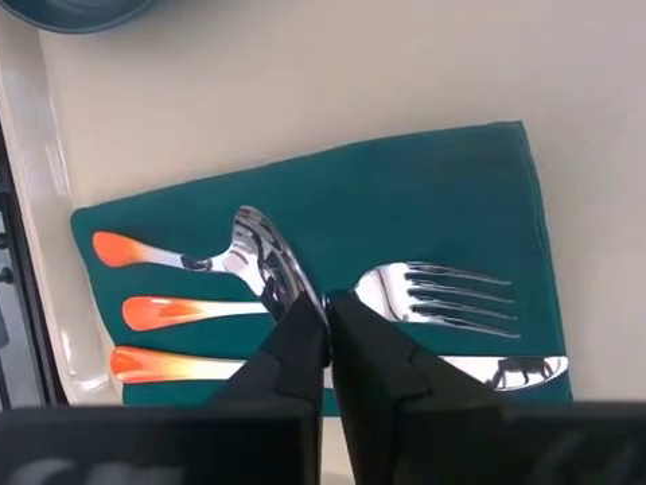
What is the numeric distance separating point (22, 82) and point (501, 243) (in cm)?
26.0

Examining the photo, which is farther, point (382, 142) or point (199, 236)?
point (199, 236)

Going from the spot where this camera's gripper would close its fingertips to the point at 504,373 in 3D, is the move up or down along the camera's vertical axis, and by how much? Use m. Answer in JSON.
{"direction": "down", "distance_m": 0.035}

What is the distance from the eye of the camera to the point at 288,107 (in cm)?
18.9

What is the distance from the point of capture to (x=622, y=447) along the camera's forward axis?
0.120ft

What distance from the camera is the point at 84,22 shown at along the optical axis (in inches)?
7.20

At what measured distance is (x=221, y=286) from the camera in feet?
0.713

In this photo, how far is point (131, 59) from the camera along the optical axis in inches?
8.44

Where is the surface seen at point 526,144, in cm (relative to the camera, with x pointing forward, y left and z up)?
(15.6, -7.0, 3.4)

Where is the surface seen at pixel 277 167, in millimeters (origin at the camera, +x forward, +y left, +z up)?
(194, 21, 34)

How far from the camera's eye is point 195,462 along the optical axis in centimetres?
3.4

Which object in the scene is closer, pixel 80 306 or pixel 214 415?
pixel 214 415

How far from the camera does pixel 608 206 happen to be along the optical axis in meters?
0.157

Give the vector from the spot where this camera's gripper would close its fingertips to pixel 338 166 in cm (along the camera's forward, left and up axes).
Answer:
(7.4, -0.6, 5.0)

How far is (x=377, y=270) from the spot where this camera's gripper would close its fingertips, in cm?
8.2

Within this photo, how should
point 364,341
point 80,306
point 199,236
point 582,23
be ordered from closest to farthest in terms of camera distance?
point 364,341 < point 582,23 < point 199,236 < point 80,306

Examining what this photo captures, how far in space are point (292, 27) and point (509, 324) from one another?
0.149 m

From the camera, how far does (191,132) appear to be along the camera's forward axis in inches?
8.29

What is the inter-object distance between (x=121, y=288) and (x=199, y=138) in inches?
3.93

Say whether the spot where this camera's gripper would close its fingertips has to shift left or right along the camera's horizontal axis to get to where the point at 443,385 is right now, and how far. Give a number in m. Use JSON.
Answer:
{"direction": "right", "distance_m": 0.017}

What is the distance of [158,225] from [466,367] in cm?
16.1

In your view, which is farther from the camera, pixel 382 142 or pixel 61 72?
pixel 61 72

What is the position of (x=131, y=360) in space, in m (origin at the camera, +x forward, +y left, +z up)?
(0.245, 0.113, -0.070)

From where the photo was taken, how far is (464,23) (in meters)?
0.159

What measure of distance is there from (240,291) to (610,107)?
0.166 m

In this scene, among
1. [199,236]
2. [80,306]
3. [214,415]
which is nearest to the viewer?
[214,415]

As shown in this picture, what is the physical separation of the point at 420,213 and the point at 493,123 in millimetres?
41
